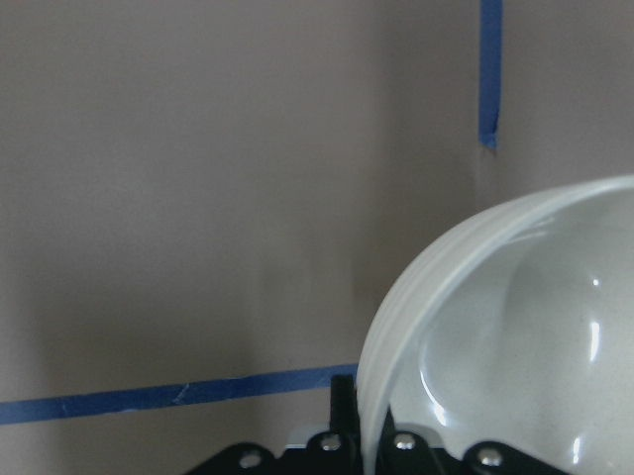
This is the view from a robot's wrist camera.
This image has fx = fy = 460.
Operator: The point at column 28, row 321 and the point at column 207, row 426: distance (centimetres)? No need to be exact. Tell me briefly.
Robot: The point at column 28, row 321 and the point at column 207, row 426 are 9 cm apart.
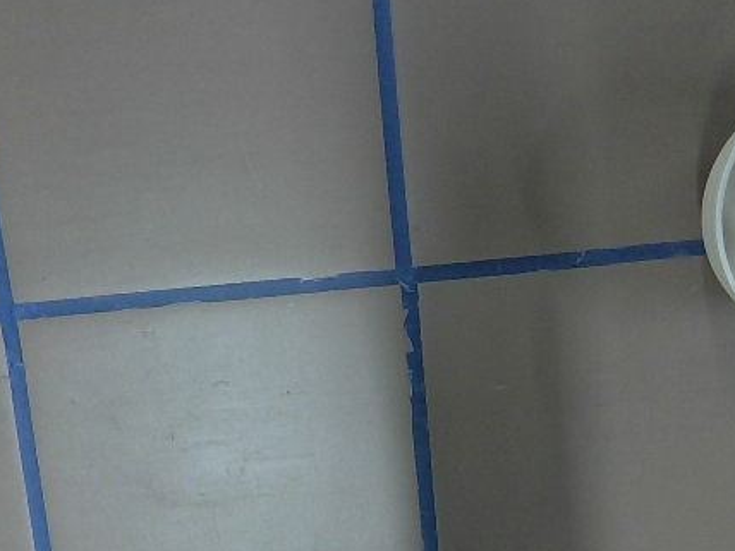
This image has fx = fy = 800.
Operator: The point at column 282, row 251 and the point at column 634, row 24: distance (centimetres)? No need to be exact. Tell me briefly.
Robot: The point at column 282, row 251 and the point at column 634, row 24 are 24 cm apart.
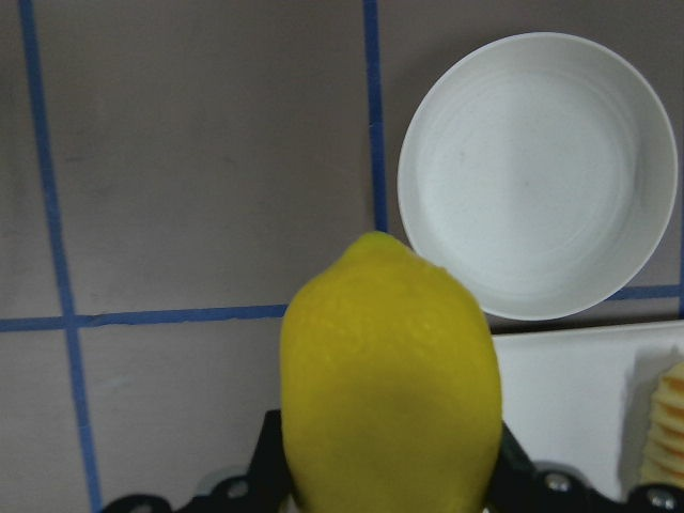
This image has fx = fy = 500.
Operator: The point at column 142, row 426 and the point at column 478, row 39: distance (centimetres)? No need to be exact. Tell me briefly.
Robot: The point at column 142, row 426 and the point at column 478, row 39 are 38 cm apart.
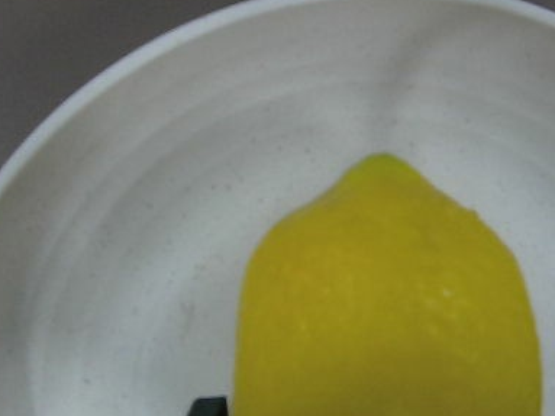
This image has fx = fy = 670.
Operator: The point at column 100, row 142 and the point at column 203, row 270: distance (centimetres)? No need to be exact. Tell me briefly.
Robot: The point at column 100, row 142 and the point at column 203, row 270 are 4 cm apart.
